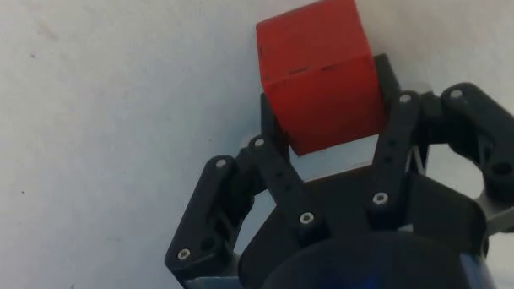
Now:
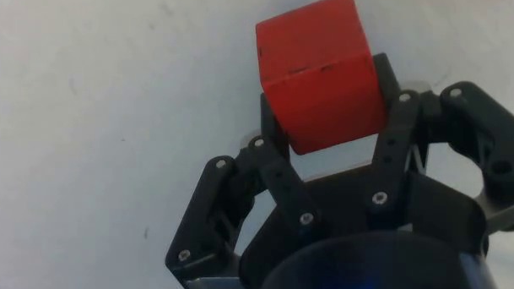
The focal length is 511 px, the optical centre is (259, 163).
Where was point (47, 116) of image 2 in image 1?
out of view
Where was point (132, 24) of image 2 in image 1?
[7, 56]
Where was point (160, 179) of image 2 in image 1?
[80, 231]
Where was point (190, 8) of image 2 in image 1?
[79, 30]
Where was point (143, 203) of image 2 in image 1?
[64, 258]
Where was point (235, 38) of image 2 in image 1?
[145, 63]
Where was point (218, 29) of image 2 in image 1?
[121, 53]
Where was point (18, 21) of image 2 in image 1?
out of view
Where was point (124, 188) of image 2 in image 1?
[37, 245]
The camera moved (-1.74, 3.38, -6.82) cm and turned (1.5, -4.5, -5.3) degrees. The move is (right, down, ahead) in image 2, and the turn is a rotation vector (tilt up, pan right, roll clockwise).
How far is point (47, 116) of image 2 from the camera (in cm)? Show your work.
Same point in image 1: out of view, so can't triangulate
Estimated depth ≈ 39.6 cm
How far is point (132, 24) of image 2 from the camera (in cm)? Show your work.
Same point in image 1: (7, 56)
Lens distortion: small
With the camera's turn undone = (7, 56) rotated by (-1.5, 4.5, 5.3) degrees = (66, 53)
Shift in x = 66 - 132 = -66 px
Pixels from centre = 66 - 259 = -193 px
Depth = (focal length · move right - pixels from centre · move ahead) / shift = (511 · (-1.74) - (-193) · (-6.82)) / (-66) = (-889.14 - 1316.26) / (-66) = -2205.4 / (-66) = 33.4 cm
